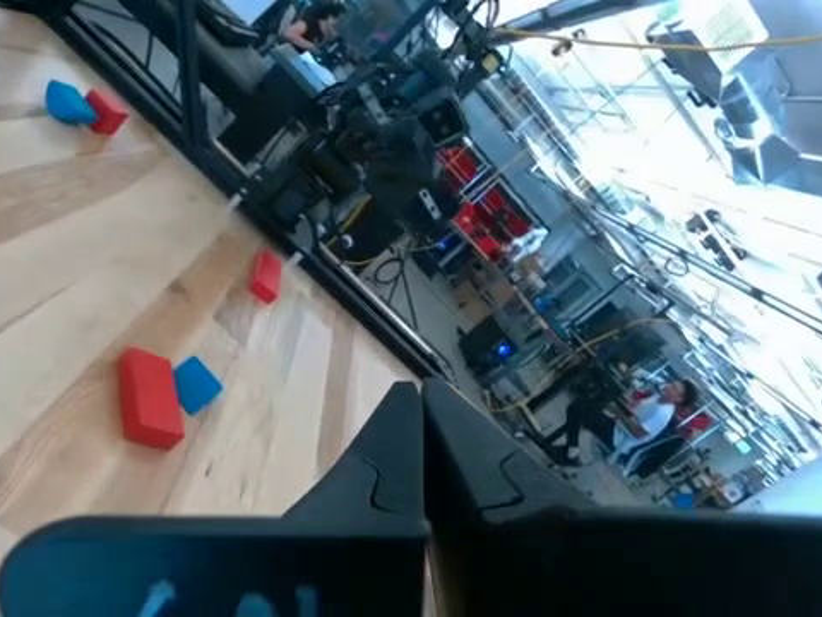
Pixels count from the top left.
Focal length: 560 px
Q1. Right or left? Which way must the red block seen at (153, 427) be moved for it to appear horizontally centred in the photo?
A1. right

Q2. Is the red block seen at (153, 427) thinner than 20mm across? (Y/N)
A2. N

